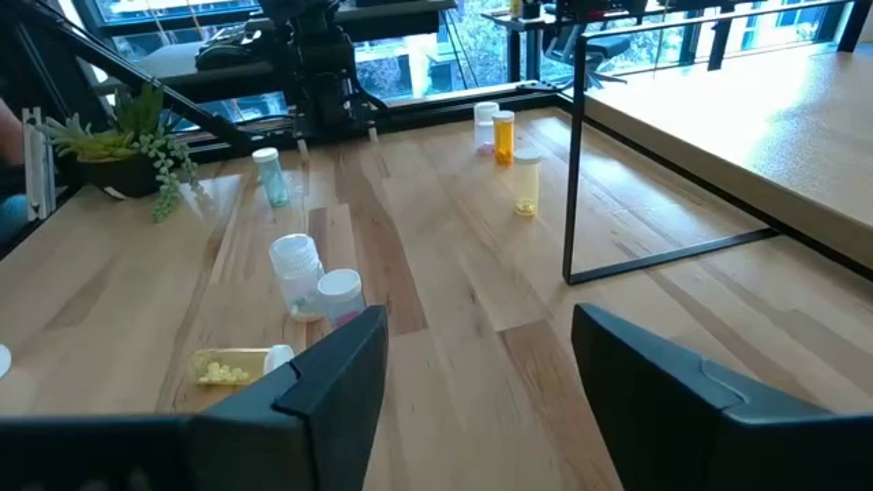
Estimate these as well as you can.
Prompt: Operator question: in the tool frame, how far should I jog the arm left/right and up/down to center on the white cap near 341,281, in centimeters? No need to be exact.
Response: 7 cm left, 6 cm down

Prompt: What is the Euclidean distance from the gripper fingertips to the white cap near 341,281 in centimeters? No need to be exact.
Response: 18 cm

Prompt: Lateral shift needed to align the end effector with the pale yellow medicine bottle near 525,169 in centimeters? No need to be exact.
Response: 7 cm right

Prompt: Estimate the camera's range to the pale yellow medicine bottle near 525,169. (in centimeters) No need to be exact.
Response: 43 cm

